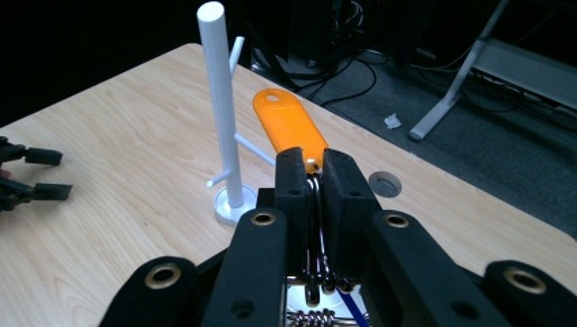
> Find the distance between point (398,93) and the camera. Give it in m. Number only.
1.641
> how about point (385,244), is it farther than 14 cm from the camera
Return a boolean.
false
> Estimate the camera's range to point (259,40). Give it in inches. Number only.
60.1
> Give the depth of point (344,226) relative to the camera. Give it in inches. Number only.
3.1
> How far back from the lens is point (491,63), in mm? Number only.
1332
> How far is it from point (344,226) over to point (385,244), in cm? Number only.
1.6
